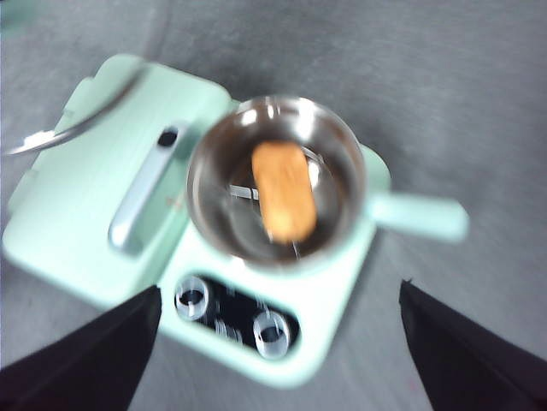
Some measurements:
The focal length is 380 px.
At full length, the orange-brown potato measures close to 88 millimeters.
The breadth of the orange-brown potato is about 44 millimeters.
